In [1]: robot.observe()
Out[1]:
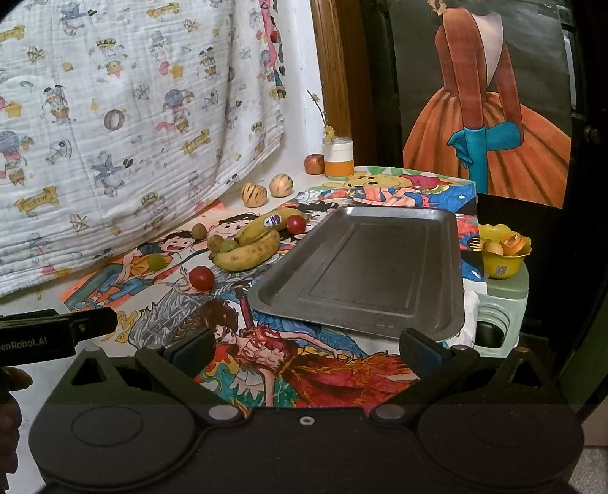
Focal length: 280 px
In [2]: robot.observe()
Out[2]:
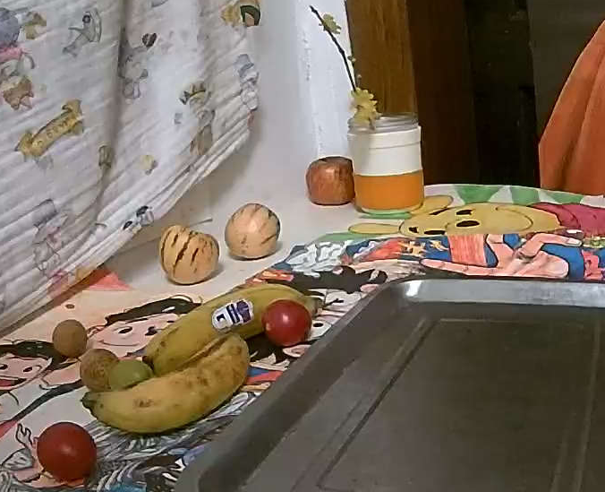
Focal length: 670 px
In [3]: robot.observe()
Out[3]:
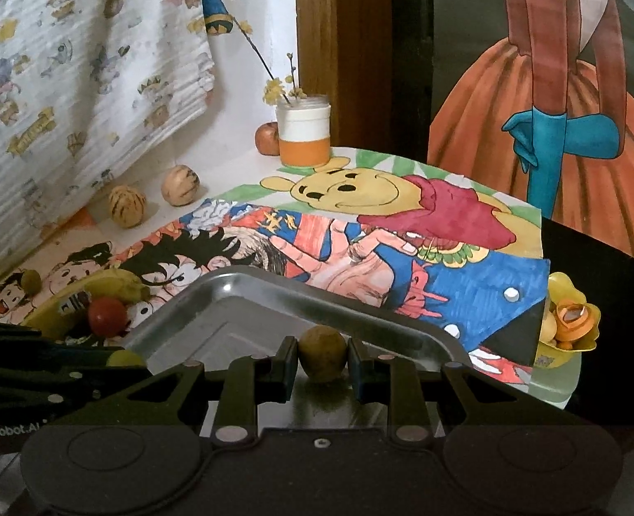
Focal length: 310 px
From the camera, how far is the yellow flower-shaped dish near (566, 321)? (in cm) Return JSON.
{"estimate_cm": 37.5}

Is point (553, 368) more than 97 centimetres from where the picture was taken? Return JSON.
{"estimate": false}

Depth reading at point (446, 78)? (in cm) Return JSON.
{"estimate_cm": 51.0}

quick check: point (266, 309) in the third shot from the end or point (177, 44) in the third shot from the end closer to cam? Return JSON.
{"estimate": "point (266, 309) in the third shot from the end"}

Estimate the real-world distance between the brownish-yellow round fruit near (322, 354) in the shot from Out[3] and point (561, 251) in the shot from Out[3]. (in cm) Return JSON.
{"estimate_cm": 65.1}

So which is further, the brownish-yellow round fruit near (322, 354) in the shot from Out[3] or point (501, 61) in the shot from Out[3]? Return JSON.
{"estimate": "point (501, 61) in the shot from Out[3]"}

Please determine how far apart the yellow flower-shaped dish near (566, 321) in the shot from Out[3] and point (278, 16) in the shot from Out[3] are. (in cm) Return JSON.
{"estimate_cm": 72.7}

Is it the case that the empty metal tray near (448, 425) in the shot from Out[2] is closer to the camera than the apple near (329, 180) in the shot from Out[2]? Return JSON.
{"estimate": true}

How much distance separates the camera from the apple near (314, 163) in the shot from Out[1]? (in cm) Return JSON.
{"estimate_cm": 76.0}

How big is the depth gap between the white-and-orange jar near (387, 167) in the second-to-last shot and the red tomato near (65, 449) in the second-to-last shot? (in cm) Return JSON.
{"estimate_cm": 43.5}

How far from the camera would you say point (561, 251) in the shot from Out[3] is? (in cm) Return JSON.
{"estimate_cm": 51.0}

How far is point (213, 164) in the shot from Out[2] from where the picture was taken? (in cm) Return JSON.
{"estimate_cm": 68.2}

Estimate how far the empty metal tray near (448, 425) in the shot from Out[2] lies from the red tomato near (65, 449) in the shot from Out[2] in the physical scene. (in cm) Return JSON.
{"estimate_cm": 18.9}

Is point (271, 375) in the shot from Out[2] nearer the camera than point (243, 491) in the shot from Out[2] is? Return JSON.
{"estimate": false}

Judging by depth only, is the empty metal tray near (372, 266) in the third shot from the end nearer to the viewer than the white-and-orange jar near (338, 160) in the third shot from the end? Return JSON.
{"estimate": true}

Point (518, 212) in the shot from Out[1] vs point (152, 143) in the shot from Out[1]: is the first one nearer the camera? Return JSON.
{"estimate": false}

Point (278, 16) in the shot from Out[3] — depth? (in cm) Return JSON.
{"estimate_cm": 43.2}

